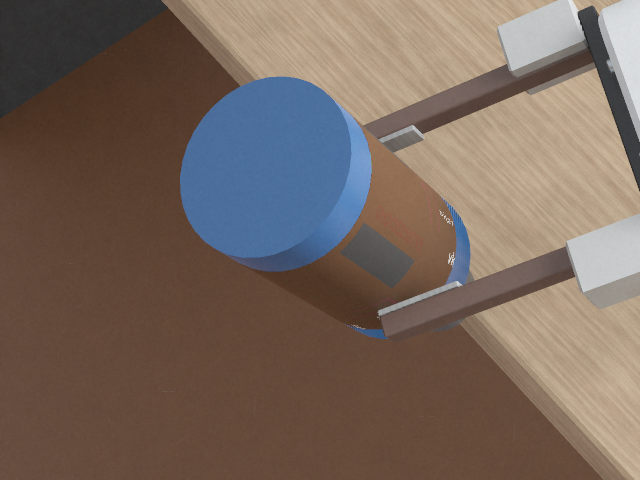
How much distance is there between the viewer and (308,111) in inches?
16.50

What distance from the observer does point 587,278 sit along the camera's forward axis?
1.428ft

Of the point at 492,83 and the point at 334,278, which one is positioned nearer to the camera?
the point at 334,278

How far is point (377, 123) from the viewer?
1.608ft

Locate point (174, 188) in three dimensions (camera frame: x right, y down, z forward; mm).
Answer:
(-182, -64, 1760)

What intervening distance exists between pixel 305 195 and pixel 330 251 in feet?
0.066

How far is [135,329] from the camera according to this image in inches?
66.12

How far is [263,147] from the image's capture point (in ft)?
1.385

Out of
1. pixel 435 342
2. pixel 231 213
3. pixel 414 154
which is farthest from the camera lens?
pixel 435 342

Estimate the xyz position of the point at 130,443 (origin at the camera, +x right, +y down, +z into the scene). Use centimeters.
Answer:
(-21.8, 23.4, 162.0)

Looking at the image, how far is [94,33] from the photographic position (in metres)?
1.802

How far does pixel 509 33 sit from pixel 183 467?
120.3 centimetres

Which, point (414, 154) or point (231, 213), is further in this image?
point (414, 154)

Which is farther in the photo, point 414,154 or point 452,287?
point 414,154

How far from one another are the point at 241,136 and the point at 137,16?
1452mm

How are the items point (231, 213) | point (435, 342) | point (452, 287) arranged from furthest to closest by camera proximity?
1. point (435, 342)
2. point (452, 287)
3. point (231, 213)

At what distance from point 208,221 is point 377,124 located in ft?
0.304

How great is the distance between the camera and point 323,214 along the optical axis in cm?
40.7

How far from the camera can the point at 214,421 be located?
163.1 centimetres

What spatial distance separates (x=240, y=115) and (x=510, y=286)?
103 millimetres

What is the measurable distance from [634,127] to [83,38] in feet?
4.671

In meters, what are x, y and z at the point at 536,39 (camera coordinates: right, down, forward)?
(0.072, -0.066, 0.467)

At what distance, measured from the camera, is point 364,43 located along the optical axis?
0.763 meters
